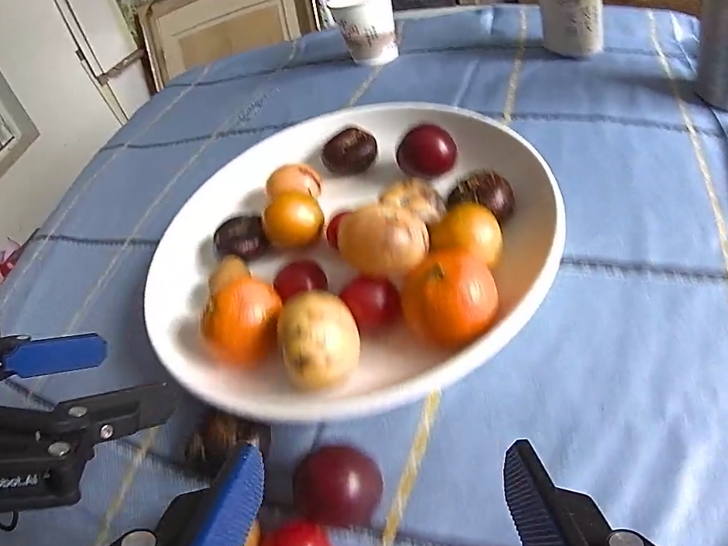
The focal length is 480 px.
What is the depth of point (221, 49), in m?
1.237
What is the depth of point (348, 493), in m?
0.182
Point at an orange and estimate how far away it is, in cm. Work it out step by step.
Position in the image: (449, 294)
Endpoints: (414, 333), (486, 265)
Size in the image = √((486 - 414)² + (333 - 265)²) = 99 px
Real size ≈ 4.5 cm
Distance = focal length · real size / size in the image = 480 · 4.5 / 99 = 21.8 cm
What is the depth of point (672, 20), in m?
0.398
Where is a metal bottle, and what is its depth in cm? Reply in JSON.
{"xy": [724, 74], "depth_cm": 29.0}
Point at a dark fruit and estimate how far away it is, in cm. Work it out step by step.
Position in the image: (337, 483)
Endpoints: (293, 485), (382, 485)
Size in the image = 382 - 293 = 89 px
Real size ≈ 3.7 cm
Distance = focal length · real size / size in the image = 480 · 3.7 / 89 = 20.0 cm
